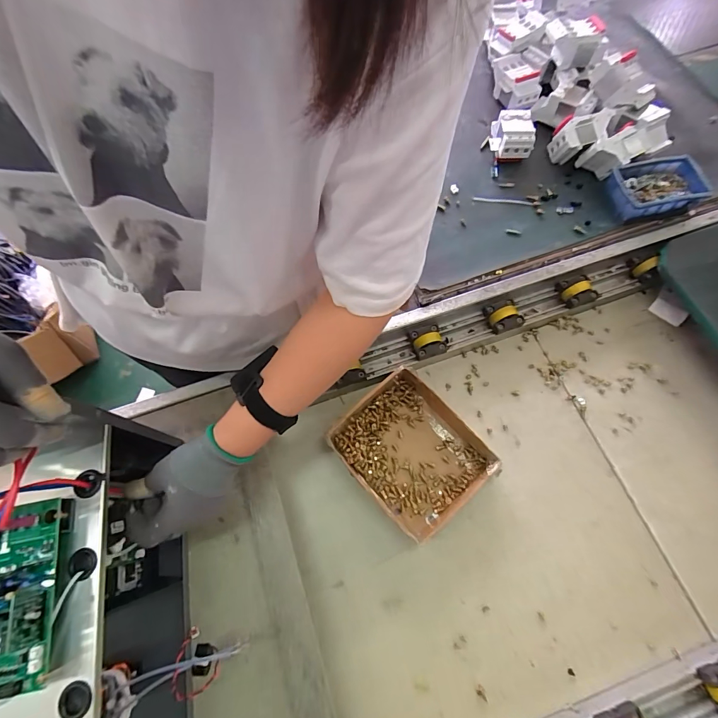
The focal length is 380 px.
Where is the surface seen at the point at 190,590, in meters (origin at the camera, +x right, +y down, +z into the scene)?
(-0.221, 0.303, 0.491)

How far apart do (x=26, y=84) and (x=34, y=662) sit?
0.394 metres

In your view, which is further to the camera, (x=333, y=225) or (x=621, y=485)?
(x=621, y=485)

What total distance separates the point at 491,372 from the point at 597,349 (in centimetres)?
19.5

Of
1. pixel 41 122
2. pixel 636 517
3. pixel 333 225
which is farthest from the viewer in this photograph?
pixel 636 517

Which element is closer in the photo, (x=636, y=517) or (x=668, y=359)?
(x=636, y=517)

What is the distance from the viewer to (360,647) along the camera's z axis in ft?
1.742

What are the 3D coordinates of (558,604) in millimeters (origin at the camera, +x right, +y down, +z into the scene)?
(285, 352, 538)

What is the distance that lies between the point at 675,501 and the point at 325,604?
559mm

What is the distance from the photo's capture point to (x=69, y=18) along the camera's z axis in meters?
0.163

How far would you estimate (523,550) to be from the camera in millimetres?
564

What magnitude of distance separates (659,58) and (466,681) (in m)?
1.243

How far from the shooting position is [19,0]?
154 mm

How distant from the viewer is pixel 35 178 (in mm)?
220

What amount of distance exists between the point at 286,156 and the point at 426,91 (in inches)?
3.50

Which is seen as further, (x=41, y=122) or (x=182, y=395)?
(x=182, y=395)

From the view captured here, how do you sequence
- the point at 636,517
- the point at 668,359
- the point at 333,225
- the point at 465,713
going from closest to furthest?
the point at 333,225 < the point at 465,713 < the point at 636,517 < the point at 668,359

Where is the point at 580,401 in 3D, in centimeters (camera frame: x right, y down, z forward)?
(37.7, 7.2, 63.8)

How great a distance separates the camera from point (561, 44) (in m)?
0.722

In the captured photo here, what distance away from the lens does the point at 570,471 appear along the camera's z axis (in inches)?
23.73

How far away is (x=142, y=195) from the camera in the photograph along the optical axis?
235 millimetres

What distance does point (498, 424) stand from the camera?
25.06 inches

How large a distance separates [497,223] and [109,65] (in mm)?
653
